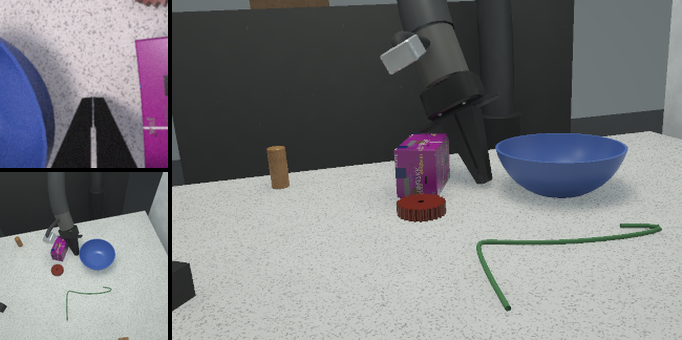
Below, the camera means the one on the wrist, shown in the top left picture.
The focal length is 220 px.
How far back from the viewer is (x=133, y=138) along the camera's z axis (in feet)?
0.55

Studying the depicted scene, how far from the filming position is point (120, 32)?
154mm

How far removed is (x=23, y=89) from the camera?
20.4cm

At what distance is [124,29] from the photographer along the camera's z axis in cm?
15.2

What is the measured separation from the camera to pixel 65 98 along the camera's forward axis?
0.19m

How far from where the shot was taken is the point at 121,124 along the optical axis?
0.17 m

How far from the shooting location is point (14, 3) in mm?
194
